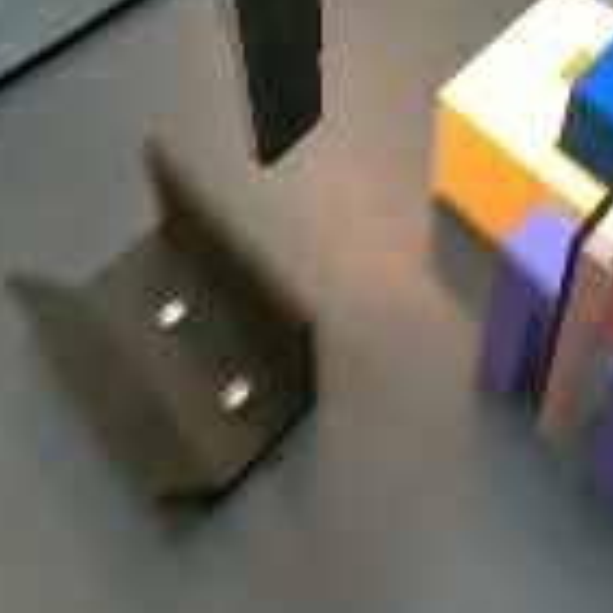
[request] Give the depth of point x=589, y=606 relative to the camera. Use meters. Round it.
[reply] Roughly 0.27 m from the viewpoint.
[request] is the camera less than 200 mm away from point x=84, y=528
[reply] No
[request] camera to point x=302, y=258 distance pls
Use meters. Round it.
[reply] 0.37 m or so.
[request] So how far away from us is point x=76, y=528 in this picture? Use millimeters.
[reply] About 305 mm.
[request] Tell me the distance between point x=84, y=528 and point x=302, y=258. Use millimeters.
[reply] They're about 150 mm apart.
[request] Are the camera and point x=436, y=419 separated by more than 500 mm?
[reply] No
